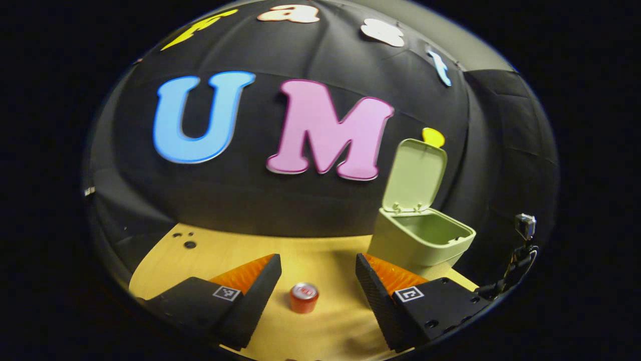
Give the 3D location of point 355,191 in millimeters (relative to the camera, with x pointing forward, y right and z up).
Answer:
(526, 105, -25)

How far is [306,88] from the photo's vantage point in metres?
0.369

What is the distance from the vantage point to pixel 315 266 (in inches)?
18.43

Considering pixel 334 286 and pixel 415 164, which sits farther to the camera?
pixel 334 286

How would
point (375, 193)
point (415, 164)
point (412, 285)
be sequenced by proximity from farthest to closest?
1. point (375, 193)
2. point (415, 164)
3. point (412, 285)

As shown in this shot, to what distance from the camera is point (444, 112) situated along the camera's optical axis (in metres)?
0.496

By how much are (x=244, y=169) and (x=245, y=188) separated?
0.067m

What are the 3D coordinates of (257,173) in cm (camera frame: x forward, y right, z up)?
(43.6, -19.0, 3.5)

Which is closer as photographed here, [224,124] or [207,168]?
[224,124]

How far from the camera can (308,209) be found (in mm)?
523

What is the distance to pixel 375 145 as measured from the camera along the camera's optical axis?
0.469m

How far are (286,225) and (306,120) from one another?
391 millimetres

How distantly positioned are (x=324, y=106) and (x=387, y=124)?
210 mm

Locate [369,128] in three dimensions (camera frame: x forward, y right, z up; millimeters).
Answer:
(445, 138, 191)

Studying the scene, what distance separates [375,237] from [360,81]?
1.623 ft

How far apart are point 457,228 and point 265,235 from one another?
0.617 metres

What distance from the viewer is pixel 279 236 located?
1.841 feet

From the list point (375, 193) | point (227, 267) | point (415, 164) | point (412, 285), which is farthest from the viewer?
point (375, 193)

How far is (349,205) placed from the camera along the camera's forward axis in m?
0.548

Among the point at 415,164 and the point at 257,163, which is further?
the point at 257,163

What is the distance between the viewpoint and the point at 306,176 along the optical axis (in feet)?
1.543

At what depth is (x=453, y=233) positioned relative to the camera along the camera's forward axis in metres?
0.293

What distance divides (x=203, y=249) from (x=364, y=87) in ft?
2.673
